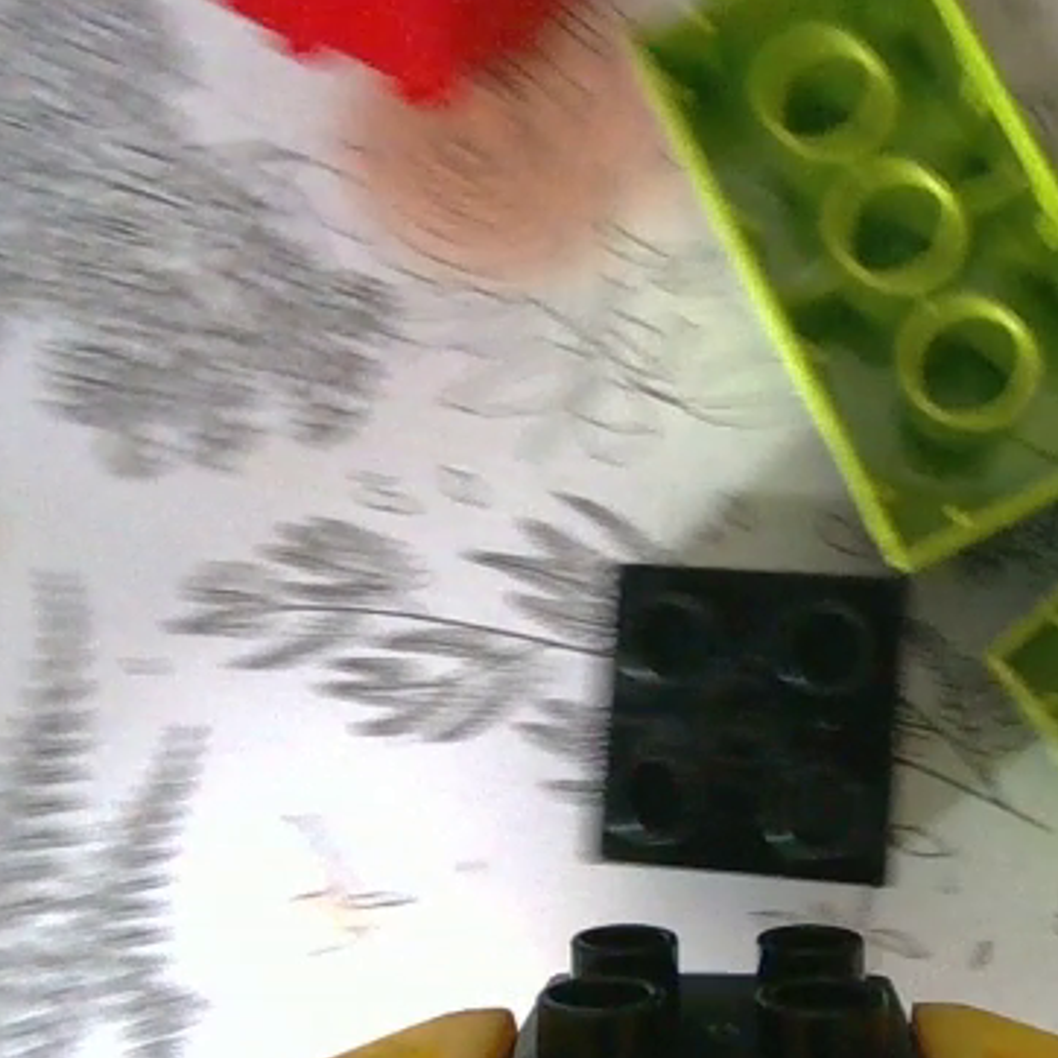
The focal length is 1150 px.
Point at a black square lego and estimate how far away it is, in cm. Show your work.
Pixel: (752, 717)
Edges: (742, 873), (762, 573)
Apparent span = √((762 − 742)² + (873 − 573)²) = 301 px
Actual span ≈ 3.0 cm
Distance from the camera = focal length × actual span ÷ apparent span = 1150 × 3.0 ÷ 301 = 11.5 cm
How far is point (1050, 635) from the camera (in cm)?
11.3
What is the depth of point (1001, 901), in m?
0.131
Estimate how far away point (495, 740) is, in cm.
14.1
